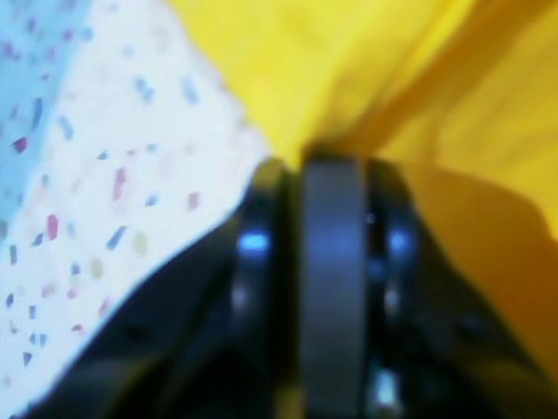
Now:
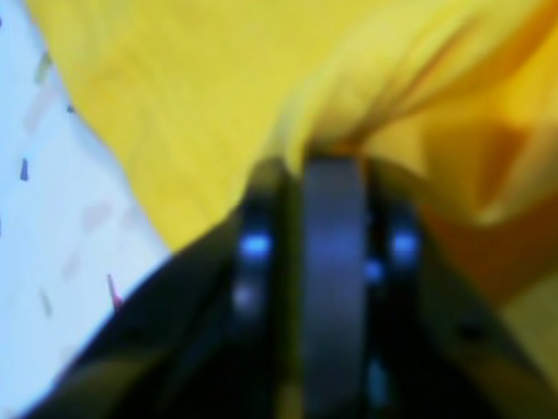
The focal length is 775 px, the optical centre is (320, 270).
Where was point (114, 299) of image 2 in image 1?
hidden
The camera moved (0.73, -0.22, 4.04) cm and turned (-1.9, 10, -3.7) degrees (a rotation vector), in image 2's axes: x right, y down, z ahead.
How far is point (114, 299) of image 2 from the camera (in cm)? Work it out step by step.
Same point in image 1: hidden, so can't triangulate
Depth by eye ≈ 20.3 cm
